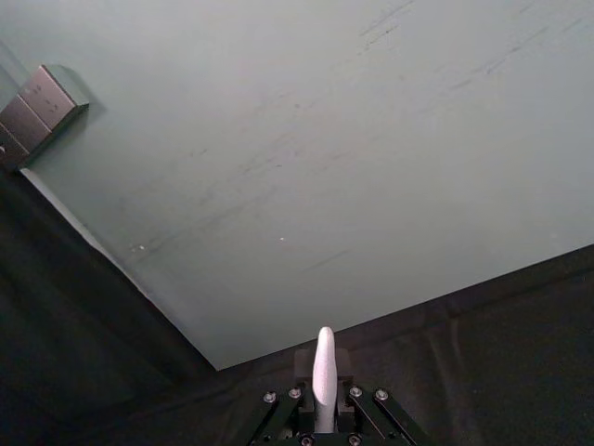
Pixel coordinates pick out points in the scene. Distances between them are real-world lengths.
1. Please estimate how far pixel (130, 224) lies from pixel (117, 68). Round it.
Roughly 34 cm
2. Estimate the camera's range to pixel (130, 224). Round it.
Roughly 85 cm
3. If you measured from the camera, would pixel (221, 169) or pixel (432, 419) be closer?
Pixel (432, 419)
